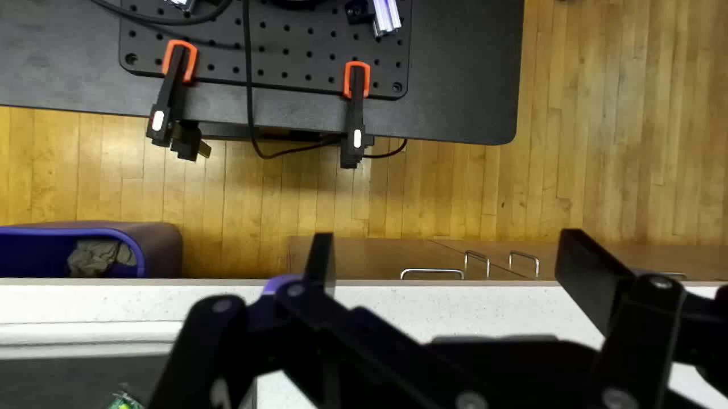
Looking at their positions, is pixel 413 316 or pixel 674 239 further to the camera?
pixel 674 239

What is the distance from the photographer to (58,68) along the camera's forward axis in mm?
431

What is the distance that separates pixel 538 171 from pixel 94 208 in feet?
4.858

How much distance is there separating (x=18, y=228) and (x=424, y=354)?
100.2cm

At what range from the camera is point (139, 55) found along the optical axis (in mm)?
437

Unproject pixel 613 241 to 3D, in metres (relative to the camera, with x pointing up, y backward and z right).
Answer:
(-0.162, -1.607, 0.952)

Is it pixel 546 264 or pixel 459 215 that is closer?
pixel 546 264

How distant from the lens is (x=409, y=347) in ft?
0.274

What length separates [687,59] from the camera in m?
1.643

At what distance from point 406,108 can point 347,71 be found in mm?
84

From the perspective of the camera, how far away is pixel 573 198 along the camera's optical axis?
156.7 centimetres

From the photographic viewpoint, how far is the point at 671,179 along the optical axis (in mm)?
1648

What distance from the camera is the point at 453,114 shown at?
0.514 metres

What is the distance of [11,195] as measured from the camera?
119.6cm

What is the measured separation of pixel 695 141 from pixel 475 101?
1.645 m

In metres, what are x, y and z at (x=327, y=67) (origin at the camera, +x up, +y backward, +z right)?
(0.151, -0.472, -0.045)

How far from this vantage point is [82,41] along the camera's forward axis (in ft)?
1.426

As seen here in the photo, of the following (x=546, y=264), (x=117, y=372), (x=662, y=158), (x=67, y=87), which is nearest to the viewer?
(x=67, y=87)

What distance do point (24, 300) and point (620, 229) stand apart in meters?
1.782

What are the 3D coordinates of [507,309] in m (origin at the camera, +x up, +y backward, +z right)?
(-0.146, -0.551, 0.185)

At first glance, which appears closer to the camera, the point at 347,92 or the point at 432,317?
the point at 347,92

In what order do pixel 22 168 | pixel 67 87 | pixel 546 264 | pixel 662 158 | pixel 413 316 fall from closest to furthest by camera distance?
pixel 67 87
pixel 413 316
pixel 546 264
pixel 22 168
pixel 662 158

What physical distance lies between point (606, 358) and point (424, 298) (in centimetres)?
46.0
